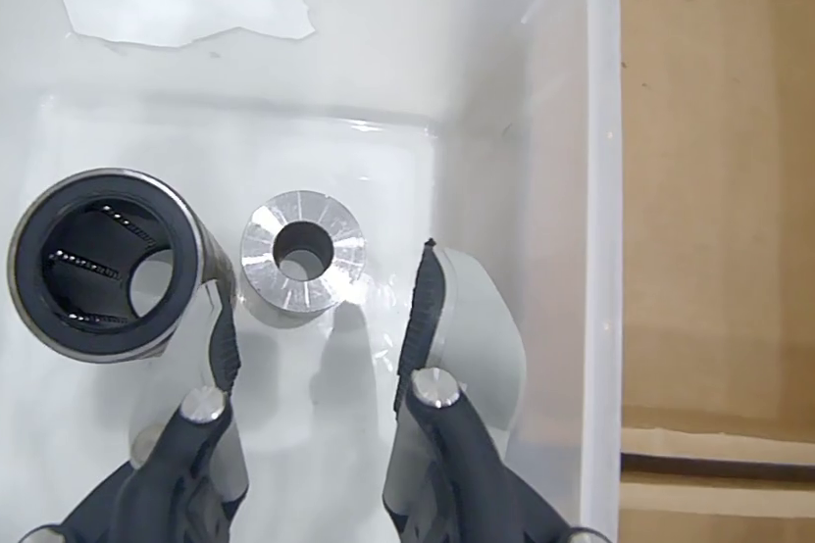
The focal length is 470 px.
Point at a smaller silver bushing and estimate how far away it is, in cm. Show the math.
Pixel: (303, 248)
Opposite edges: (241, 252), (365, 252)
Size in pixels = 365 − 241 = 124 px
Actual size ≈ 3.8 cm
Distance = focal length × actual size / size in pixels = 470 × 3.8 / 124 = 14.4 cm
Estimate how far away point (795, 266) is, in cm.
20.9
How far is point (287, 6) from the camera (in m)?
0.14
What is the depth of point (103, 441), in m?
0.18
